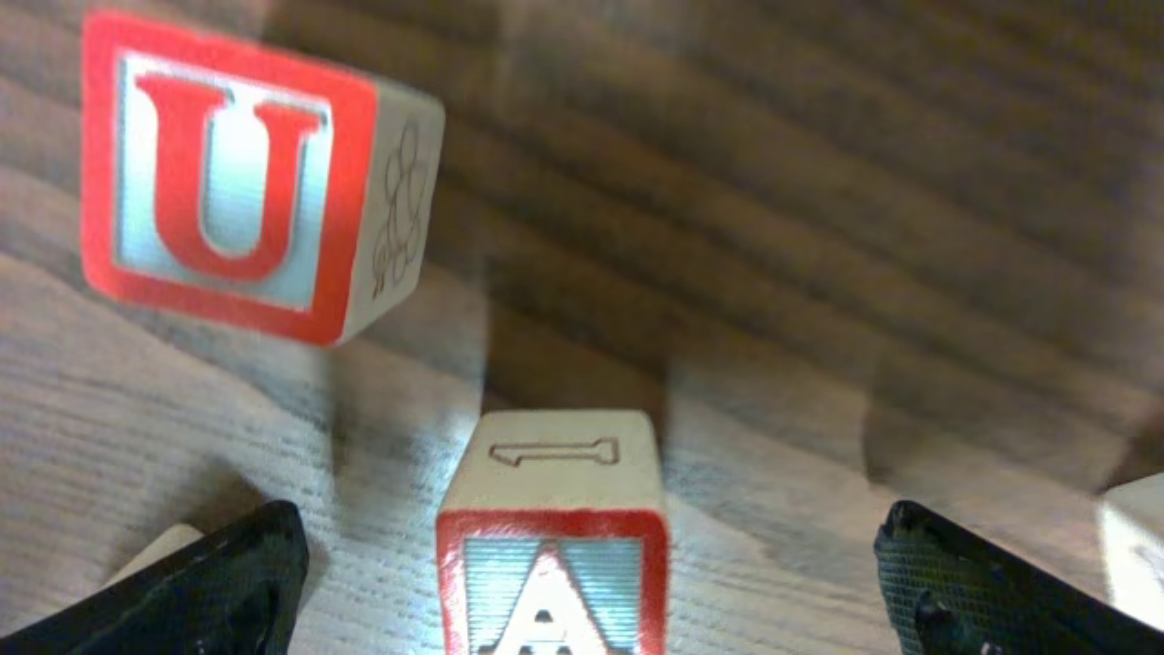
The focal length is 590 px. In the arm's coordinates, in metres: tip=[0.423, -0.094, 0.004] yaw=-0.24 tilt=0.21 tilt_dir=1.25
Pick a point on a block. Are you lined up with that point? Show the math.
Block: at (260, 153)
Spot straight below the gripper: (580, 537)
Gap right in the image ≈ -0.034 m
Gap up in the image ≈ 0.059 m
Image right, in the arm's axes = (cos(yaw), sin(yaw)) = (cos(-0.24), sin(-0.24)) = (0.971, -0.238)
Image up, in the arm's axes = (-sin(yaw), cos(yaw)) = (0.238, 0.971)
Move = gap right × image right + gap up × image up = -0.034 × (0.971, -0.238) + 0.059 × (0.238, 0.971) = (-0.019, 0.065) m
Goal = tip + move = (0.423, -0.094) + (-0.019, 0.065) = (0.404, -0.029) m
Length of the move = √((-0.019)² + 0.065²) = 0.068 m
Lined up (within 0.02 m)? 0.068 ≥ 0.02, so no
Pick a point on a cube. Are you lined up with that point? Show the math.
Cube: at (1133, 501)
Spot straight below the gripper: (580, 537)
Gap right in the image ≈ 0.096 m
Gap up in the image ≈ 0.003 m
Image right, in the arm's axes = (cos(yaw), sin(yaw)) = (cos(-0.24), sin(-0.24)) = (0.971, -0.238)
Image up, in the arm's axes = (-sin(yaw), cos(yaw)) = (0.238, 0.971)
Move = gap right × image right + gap up × image up = 0.096 × (0.971, -0.238) + 0.003 × (0.238, 0.971) = (0.094, -0.020) m
Goal = tip + move = (0.423, -0.094) + (0.094, -0.020) = (0.517, -0.114) m
Length of the move = √(0.094² + (-0.020)²) = 0.096 m
Lined up (within 0.02 m)? 0.096 ≥ 0.02, so no
